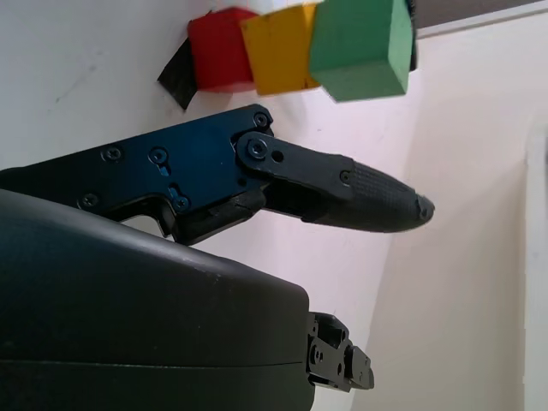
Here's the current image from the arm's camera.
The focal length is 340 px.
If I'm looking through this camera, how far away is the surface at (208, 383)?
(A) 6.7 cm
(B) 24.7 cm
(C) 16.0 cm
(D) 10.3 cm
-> A
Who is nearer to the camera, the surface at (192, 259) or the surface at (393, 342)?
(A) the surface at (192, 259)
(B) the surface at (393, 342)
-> A
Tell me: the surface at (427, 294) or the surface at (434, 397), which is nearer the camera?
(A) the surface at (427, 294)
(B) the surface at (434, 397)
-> B
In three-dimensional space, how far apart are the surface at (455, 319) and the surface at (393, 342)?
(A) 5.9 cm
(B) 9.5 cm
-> B
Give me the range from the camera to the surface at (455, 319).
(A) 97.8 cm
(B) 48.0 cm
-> B
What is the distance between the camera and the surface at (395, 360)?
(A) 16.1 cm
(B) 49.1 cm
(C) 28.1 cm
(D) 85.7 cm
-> B
